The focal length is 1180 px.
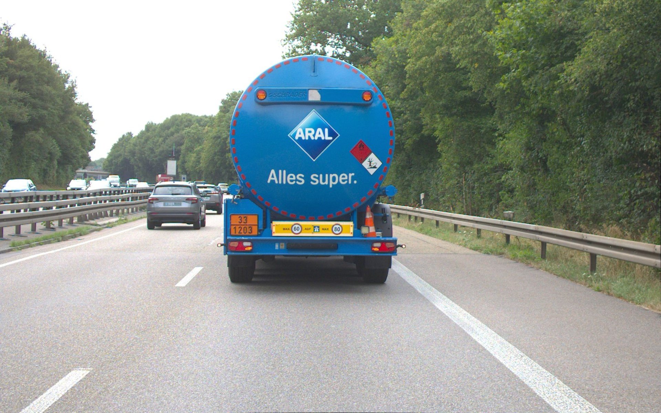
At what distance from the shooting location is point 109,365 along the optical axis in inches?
395

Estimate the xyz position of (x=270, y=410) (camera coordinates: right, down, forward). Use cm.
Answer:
(-40, 142, 814)

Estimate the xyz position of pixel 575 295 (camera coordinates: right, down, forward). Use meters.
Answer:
(3.60, 1.34, 17.17)

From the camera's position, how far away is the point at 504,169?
46816 millimetres

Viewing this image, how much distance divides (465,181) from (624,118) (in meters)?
25.5

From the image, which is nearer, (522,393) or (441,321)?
(522,393)

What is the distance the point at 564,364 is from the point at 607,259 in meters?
11.5

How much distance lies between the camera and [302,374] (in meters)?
9.70

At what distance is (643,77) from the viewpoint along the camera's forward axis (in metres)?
26.0

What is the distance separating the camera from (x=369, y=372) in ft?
32.3

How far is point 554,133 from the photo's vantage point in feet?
124

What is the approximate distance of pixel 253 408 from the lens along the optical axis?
8192mm

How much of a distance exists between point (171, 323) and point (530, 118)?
91.4ft

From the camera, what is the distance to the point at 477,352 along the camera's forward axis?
36.6 feet

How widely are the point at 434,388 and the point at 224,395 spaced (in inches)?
64.4

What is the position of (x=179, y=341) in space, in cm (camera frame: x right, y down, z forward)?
(-147, 137, 1168)

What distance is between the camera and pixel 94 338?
1180cm

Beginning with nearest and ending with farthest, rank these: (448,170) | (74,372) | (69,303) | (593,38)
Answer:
(74,372) → (69,303) → (593,38) → (448,170)

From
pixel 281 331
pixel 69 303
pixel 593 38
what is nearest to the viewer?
pixel 281 331

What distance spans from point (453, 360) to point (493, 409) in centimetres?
229

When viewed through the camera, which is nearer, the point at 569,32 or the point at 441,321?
the point at 441,321

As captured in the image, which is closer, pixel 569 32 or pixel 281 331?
pixel 281 331

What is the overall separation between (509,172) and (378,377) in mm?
37439
